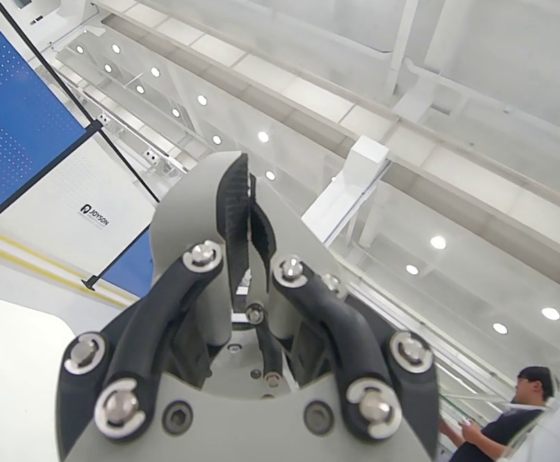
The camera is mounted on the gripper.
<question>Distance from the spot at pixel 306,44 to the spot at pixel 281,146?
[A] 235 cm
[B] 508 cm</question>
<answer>A</answer>
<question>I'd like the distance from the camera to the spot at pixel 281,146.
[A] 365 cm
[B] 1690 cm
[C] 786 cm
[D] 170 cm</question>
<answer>C</answer>
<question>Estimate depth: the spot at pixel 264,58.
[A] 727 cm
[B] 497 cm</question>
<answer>A</answer>
